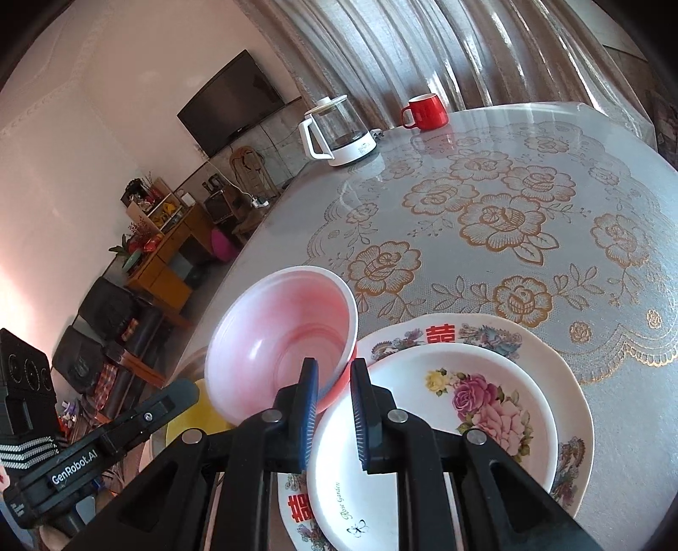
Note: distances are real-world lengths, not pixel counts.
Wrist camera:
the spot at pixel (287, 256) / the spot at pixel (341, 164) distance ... 12.2 in
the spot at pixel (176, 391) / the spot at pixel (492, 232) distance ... 12.5 in
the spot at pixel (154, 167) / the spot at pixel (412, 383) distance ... 133.1 in
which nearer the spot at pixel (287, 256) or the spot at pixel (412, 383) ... the spot at pixel (412, 383)
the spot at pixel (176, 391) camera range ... 4.9 in
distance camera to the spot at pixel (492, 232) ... 9.5 in
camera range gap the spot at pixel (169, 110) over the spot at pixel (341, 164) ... 42.7 in
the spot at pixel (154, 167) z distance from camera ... 88.5 in
